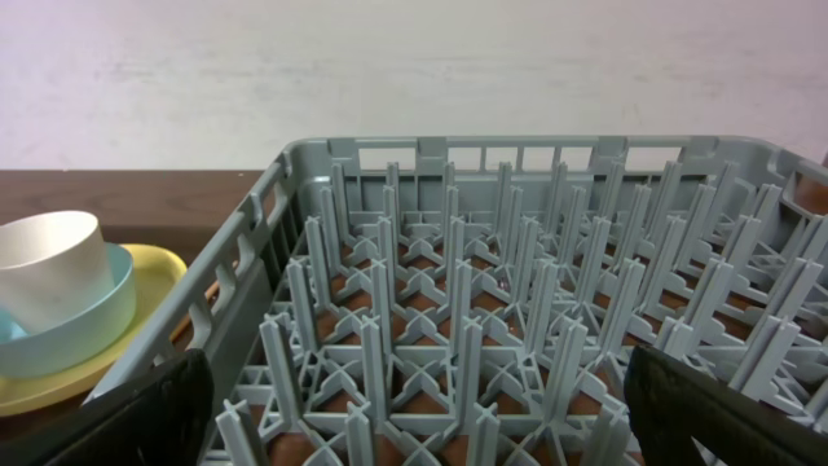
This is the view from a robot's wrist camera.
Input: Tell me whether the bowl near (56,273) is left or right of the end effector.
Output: left
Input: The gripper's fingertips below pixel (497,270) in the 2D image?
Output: yes
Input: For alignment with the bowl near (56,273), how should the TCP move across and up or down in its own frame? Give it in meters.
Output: left: 0.237 meters; down: 0.070 meters
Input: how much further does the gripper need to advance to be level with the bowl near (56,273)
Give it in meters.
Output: 0.167 meters
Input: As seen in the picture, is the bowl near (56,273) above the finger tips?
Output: yes
